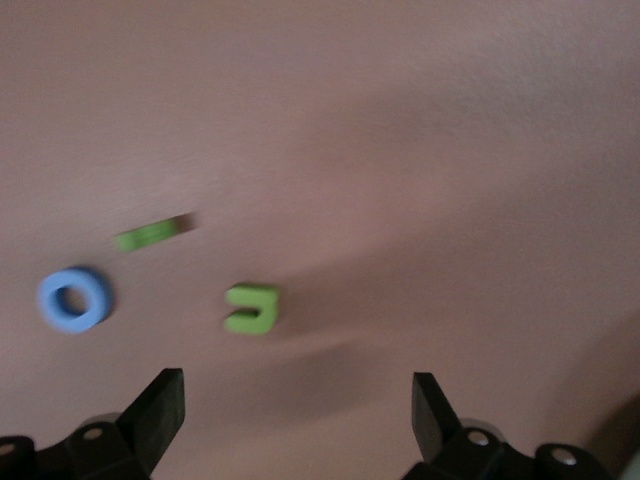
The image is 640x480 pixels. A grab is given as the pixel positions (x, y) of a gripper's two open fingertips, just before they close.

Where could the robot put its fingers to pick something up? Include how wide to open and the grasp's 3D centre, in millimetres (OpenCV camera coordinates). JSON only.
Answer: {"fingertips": [[252, 355], [256, 257]], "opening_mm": 54, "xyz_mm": [-35, 33, 199]}

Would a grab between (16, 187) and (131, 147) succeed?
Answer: No

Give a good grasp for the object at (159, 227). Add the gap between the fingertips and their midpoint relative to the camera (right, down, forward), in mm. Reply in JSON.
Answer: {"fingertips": [[142, 201], [165, 260]], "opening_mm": 30, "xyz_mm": [-82, -6, 188]}

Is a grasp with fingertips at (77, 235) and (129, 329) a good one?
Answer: No

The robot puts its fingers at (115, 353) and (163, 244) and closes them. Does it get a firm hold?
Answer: No

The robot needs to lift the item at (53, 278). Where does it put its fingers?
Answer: [[50, 250], [110, 339]]

